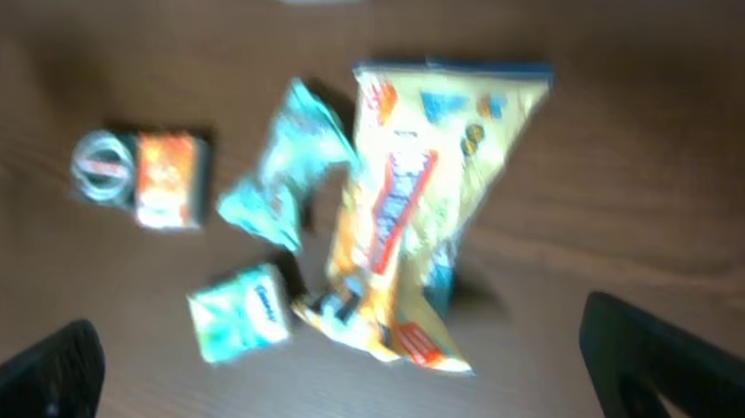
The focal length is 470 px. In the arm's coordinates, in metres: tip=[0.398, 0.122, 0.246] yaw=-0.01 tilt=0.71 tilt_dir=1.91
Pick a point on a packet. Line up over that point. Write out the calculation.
Packet: at (307, 148)
Spot straight below the gripper: (426, 302)
Gap right in the image ≈ -0.078 m
Gap up in the image ≈ 0.106 m
Image right, in the arm's axes = (cos(yaw), sin(yaw)) = (cos(-0.01), sin(-0.01)) = (1.000, -0.010)
Image up, in the arm's axes = (-sin(yaw), cos(yaw)) = (0.010, 1.000)
Move = gap right × image right + gap up × image up = -0.078 × (1.000, -0.010) + 0.106 × (0.010, 1.000) = (-0.077, 0.107) m
Goal = tip + move = (0.398, 0.122) + (-0.077, 0.107) = (0.321, 0.229) m
Length of the move = √((-0.077)² + 0.107²) = 0.132 m
Lined up already (within 0.02 m)? 0.132 ≥ 0.02, so no
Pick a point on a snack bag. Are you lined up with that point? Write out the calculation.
Snack bag: at (441, 114)
Spot straight below the gripper: (426, 302)
Gap right in the image ≈ 0.018 m
Gap up in the image ≈ 0.112 m
Image right, in the arm's axes = (cos(yaw), sin(yaw)) = (cos(-0.01), sin(-0.01)) = (1.000, -0.010)
Image up, in the arm's axes = (-sin(yaw), cos(yaw)) = (0.010, 1.000)
Move = gap right × image right + gap up × image up = 0.018 × (1.000, -0.010) + 0.112 × (0.010, 1.000) = (0.019, 0.112) m
Goal = tip + move = (0.398, 0.122) + (0.019, 0.112) = (0.417, 0.234) m
Length of the move = √(0.019² + 0.112²) = 0.114 m
Lined up (within 0.02 m)? 0.114 ≥ 0.02, so no
